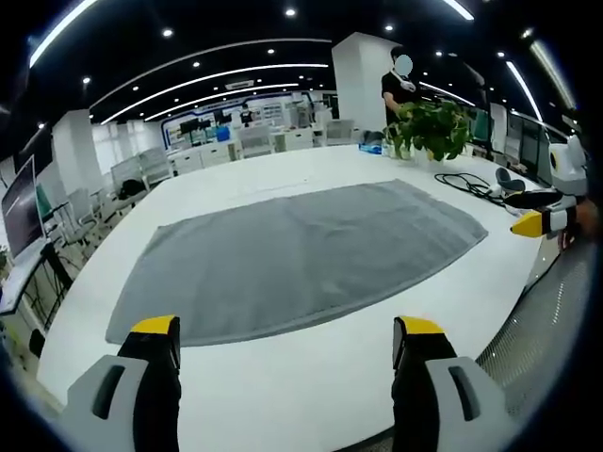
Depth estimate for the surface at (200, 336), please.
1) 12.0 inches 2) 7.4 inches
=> 2) 7.4 inches
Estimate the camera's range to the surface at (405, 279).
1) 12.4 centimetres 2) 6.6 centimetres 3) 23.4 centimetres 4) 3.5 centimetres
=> 3) 23.4 centimetres
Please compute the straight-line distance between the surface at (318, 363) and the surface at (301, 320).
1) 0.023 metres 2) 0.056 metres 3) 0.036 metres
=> 2) 0.056 metres
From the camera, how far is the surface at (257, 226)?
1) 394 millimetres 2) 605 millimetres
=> 1) 394 millimetres
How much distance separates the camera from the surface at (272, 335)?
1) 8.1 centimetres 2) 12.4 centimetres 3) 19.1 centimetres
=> 3) 19.1 centimetres
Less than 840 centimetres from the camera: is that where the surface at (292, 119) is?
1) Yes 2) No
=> 1) Yes
